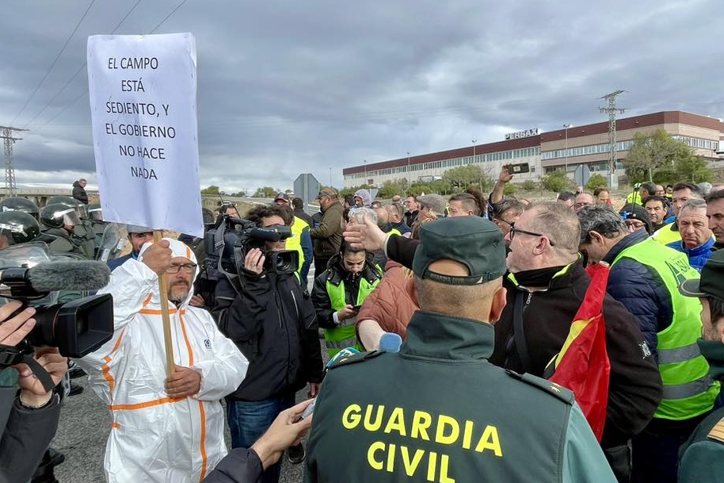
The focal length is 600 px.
nearest pick (the man in black puffer jacket at (269,377), the microphone windscreen at (70,276)): the microphone windscreen
the microphone windscreen at (70,276) est. width: 0.056 meters
the cope microphone at (40,278) camera range: 1.154 meters
